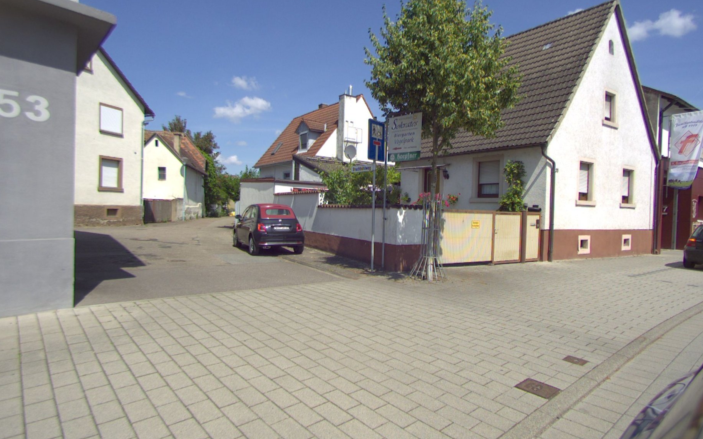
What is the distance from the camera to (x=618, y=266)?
11.0 metres

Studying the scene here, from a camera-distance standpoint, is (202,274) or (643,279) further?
(643,279)

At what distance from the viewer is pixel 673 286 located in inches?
329

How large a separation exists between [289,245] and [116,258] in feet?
15.1

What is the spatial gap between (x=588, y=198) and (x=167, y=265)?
13.0 meters

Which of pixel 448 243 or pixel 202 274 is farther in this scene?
pixel 448 243

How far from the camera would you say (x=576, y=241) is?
12.6 metres

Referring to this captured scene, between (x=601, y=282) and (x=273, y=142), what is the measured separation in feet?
92.8

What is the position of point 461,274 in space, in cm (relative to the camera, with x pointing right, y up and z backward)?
(254, -122, -887)

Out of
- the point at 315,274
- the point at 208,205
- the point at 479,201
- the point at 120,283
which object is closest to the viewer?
the point at 120,283

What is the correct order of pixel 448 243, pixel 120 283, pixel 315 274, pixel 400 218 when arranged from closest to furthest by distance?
pixel 120 283 < pixel 315 274 < pixel 400 218 < pixel 448 243

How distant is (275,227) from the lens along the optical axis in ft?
36.8

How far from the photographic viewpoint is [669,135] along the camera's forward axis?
16.6m

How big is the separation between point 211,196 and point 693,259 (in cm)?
4243

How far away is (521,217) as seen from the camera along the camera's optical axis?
1128 cm

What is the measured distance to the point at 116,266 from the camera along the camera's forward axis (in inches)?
327

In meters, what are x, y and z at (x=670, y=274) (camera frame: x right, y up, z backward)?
(8.19, -1.37, -9.83)

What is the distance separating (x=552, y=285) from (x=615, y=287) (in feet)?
4.45

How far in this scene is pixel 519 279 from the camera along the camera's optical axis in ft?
27.7

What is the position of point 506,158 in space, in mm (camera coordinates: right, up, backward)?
(5181, 1958, -12794)

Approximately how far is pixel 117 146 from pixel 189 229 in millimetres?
5883

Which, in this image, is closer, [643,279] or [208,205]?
[643,279]

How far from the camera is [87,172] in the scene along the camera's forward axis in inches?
751
